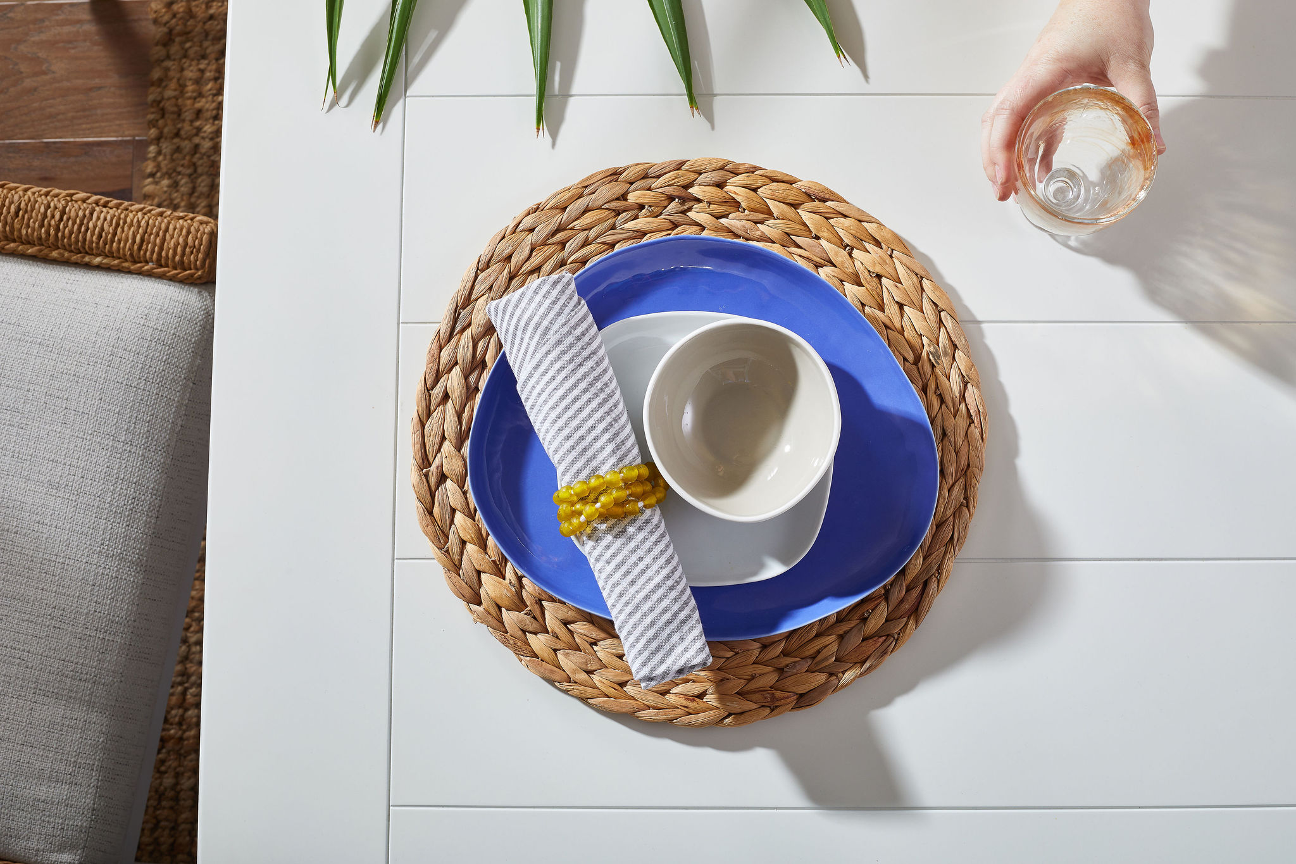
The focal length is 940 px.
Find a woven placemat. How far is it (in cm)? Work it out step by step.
Location: (790, 236)
Edge pixels: (630, 714), (762, 170)
Span in the image = √((762 − 630)² + (714 − 170)²) = 560 px
True span ≈ 36.8 cm
Depth = focal length × true span / span in the image = 940 × 36.8 / 560 = 61.8 cm
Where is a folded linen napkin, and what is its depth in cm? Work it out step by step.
Location: (599, 449)
Edge pixels: (529, 285), (677, 674)
Span in the image = √((677 − 529)² + (674 − 285)²) = 416 px
True span ≈ 24.4 cm
Depth = focal length × true span / span in the image = 940 × 24.4 / 416 = 55.1 cm
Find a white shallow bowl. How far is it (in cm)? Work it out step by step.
Location: (683, 519)
Edge pixels: (626, 320), (766, 576)
Span in the image = √((766 − 626)² + (576 − 320)²) = 292 px
True span ≈ 18.0 cm
Depth = focal length × true span / span in the image = 940 × 18.0 / 292 = 57.9 cm
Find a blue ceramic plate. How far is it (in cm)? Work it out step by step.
Location: (860, 463)
Edge pixels: (476, 416), (934, 455)
Span in the image = √((934 − 476)² + (455 − 416)²) = 460 px
True span ≈ 29.5 cm
Depth = focal length × true span / span in the image = 940 × 29.5 / 460 = 60.3 cm
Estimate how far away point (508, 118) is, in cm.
66.1
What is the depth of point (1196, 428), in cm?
64.7
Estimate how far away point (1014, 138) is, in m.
0.628
